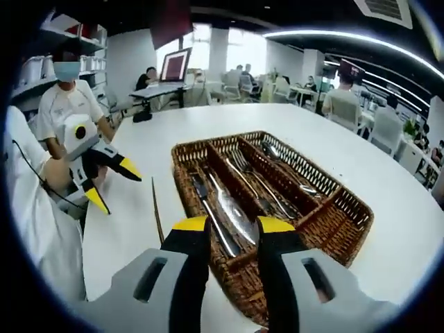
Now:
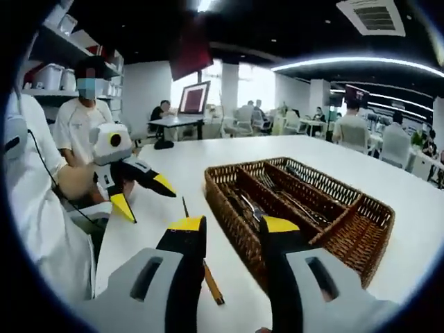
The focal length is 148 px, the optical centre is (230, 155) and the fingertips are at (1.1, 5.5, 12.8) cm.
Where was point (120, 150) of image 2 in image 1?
[86, 140]
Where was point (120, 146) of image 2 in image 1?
[85, 137]
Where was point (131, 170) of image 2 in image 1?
[101, 156]
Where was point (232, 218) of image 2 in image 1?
[196, 201]
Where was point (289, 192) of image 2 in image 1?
[261, 172]
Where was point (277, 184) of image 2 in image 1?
[250, 162]
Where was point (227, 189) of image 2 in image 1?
[196, 166]
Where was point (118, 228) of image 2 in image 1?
[97, 219]
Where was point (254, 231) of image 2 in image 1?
[215, 216]
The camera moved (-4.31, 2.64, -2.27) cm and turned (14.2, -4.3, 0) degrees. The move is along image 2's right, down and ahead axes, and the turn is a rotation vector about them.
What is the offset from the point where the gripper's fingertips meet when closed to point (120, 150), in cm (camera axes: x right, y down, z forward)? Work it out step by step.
In image 1: (86, 140)
Lens distortion: too large to triangulate
Depth ~ 20.8 cm
Right of the camera ~ -19.5 cm
Down from the camera ~ -0.9 cm
Offset = (right, down, depth) - fingertips = (-19.5, -0.9, 20.8) - (1.1, 5.5, 12.8) = (-20.6, -6.4, 8.0) cm
Between the fingers? no
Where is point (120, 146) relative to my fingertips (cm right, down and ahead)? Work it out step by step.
In image 1: (85, 137)
Lens distortion: too large to triangulate
Depth ~ 20.6 cm
Right of the camera ~ -19.4 cm
Down from the camera ~ -1.5 cm
Offset = (right, down, depth) - fingertips = (-19.4, -1.5, 20.6) - (1.1, 5.5, 12.8) = (-20.5, -7.0, 7.8) cm
Between the fingers? no
